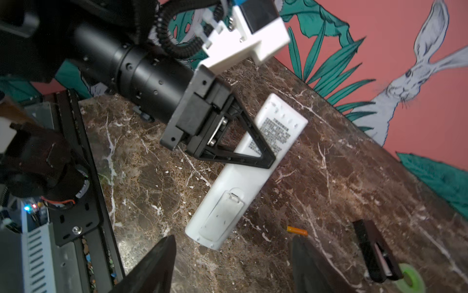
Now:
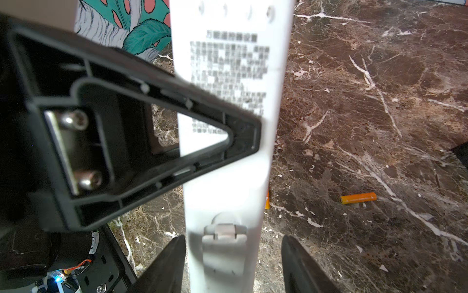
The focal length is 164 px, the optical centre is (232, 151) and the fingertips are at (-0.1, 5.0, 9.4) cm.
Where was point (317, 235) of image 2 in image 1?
[265, 246]
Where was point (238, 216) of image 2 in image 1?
[242, 194]
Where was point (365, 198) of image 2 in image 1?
[301, 231]
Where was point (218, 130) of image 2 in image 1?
[258, 152]
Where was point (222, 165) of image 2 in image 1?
[253, 166]
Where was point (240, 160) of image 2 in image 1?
[260, 168]
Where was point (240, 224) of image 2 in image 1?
[241, 199]
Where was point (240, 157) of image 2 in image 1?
[261, 167]
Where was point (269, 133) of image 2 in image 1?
[275, 164]
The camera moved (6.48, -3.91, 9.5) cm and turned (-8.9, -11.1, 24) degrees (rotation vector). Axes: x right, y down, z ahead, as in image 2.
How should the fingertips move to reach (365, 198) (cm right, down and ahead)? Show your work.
Match in image 1: (301, 231)
Lens distortion: small, but non-square pixels can throw off triangulation
Estimated depth: about 22.6 cm
Right of the camera: about 18.5 cm
Down from the camera: about 6.0 cm
Offset = (right, down, depth) - fingertips = (18.5, 6.0, 22.6) - (-0.1, 5.0, 9.4) = (18.6, 1.0, 13.2) cm
Is that point where the fingertips would close? no
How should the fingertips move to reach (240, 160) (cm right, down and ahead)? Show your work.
Match in image 1: (260, 168)
Lens distortion: small
Without the rotation = (260, 168) rotated by (8.9, 11.1, -24) degrees = (293, 123)
Disparity in x = 293 - 240 = 53 px
Pixels from centre = 293 - 232 = 61 px
Depth = (focal length * move right - pixels from centre * move ahead) / disparity = (164 * 6.48 - 61 * 9.5) / 53 = (1062.72 - 579.5) / 53 = 483.22 / 53 = 9.1 cm
Right of the camera = (x - centre x) * depth / focal length = (240 - 232) * 9.1 / 164 = 0.4 cm
Down from the camera = (y - centre y) * depth / focal length = (160 - 151) * 9.1 / 164 = 0.5 cm
Offset = (right, down, depth) - fingertips = (0.4, 0.5, 9.1) - (-0.1, 5.0, 9.4) = (0.5, -4.5, -0.3) cm
Is that point where the fingertips would close? no
